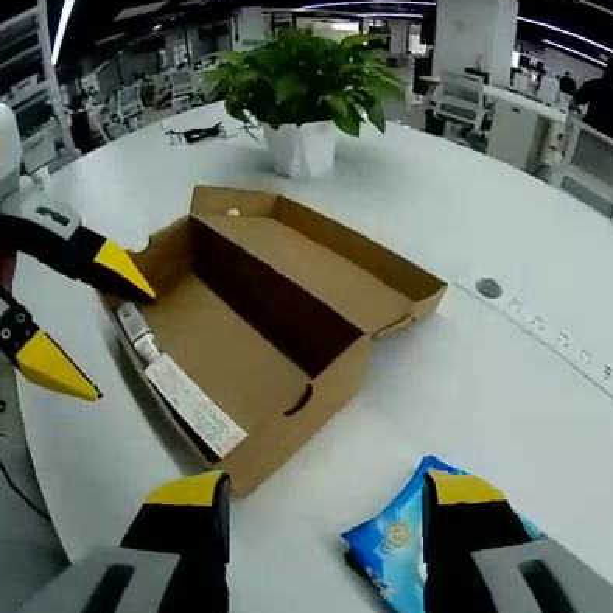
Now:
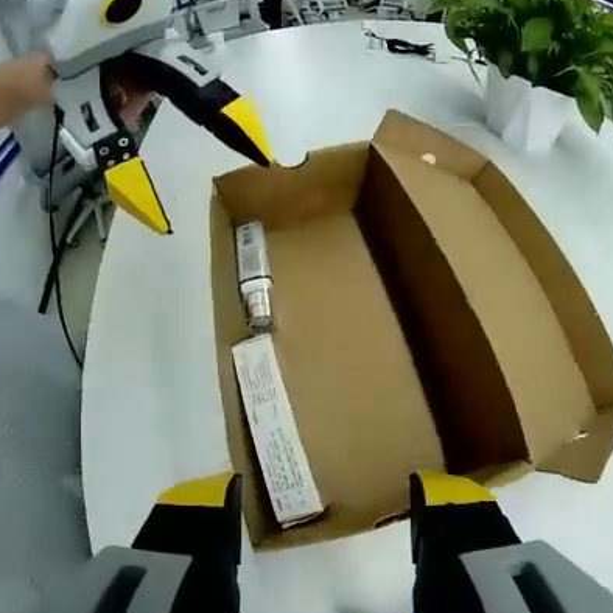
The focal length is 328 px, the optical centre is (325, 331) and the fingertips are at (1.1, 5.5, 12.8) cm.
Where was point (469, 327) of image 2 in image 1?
[307, 303]
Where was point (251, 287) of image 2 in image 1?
[140, 343]
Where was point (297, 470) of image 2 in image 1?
[219, 418]
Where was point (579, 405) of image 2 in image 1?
[400, 304]
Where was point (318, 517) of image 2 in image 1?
[248, 439]
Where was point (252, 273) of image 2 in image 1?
[137, 334]
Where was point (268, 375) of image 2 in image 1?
[174, 374]
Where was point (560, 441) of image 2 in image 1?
[391, 322]
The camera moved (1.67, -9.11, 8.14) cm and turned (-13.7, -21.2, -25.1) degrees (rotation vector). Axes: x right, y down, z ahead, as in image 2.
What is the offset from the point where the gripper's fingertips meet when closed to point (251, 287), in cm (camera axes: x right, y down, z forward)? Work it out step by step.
Match in image 1: (140, 343)
Lens distortion: too large to triangulate
Estimated depth ≈ 27.7 cm
Right of the camera ≈ -6.4 cm
Down from the camera ≈ -3.9 cm
From the fingertips = (right, down, depth) − fingertips = (-6.4, -3.9, 27.7) − (1.1, 5.5, 12.8) = (-7.5, -9.4, 14.9) cm
Would closing now pinch that exact spot? no
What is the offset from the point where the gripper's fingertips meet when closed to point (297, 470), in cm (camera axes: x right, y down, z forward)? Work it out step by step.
Match in image 1: (219, 418)
Lens distortion: small
Corrected for the turn = (219, 418) rotated by (13.7, 21.2, 25.1) degrees = (334, 313)
Shift in y = 313 − 470 = -157 px
Pixels from centre = 313 − 331 = -18 px
Depth = (focal length × move down − pixels from centre × move ahead) / shift = (328 × (-9.11) − (-18) × 8.14) / (-157) = (-2988.08 − (-146.52)) / (-157) = -2841.56 / (-157) = 18.1 cm
Right of the camera ≈ -1.6 cm
Down from the camera ≈ 8.2 cm
From the fingertips = (right, down, depth) − fingertips = (-1.6, 8.2, 18.1) − (1.1, 5.5, 12.8) = (-2.7, 2.7, 5.3) cm
Would closing now pinch that exact spot? no
